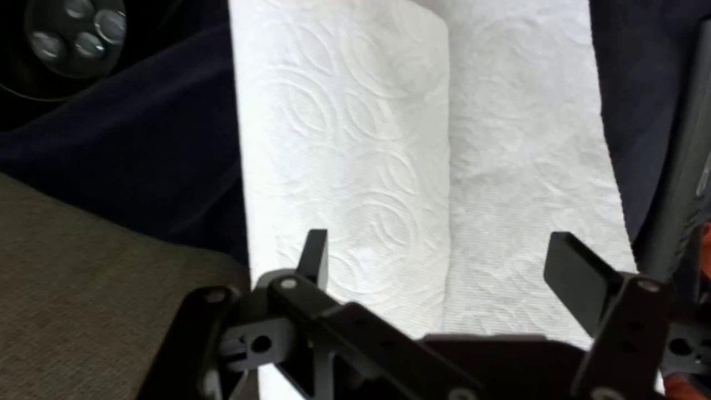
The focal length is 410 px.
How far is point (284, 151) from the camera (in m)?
0.207
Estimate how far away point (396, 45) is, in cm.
20.9
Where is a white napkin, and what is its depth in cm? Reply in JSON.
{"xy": [341, 60], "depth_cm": 20.3}
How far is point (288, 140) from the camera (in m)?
0.206
